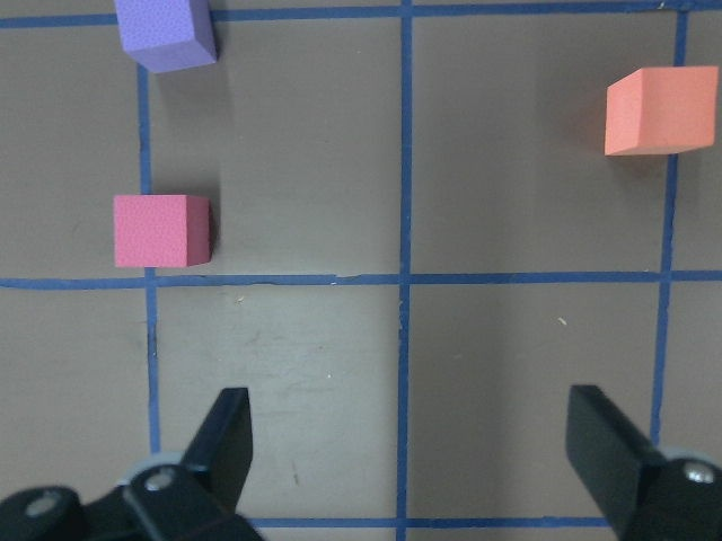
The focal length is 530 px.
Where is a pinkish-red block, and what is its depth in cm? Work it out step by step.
Pixel: (161, 231)
Edge pixels: (114, 231), (210, 231)
Size in the image = 210 − 114 = 96 px
Physical size ≈ 8.0 cm
Distance = focal length × physical size ÷ size in the image = 530 × 8.0 ÷ 96 = 44.2 cm
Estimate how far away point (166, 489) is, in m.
0.095
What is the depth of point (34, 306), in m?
0.504
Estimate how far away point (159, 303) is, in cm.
50.1
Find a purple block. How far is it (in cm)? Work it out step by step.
Pixel: (166, 30)
Edge pixels: (120, 36), (213, 36)
Size in the image = 213 − 120 = 93 px
Physical size ≈ 7.8 cm
Distance = focal length × physical size ÷ size in the image = 530 × 7.8 ÷ 93 = 44.5 cm
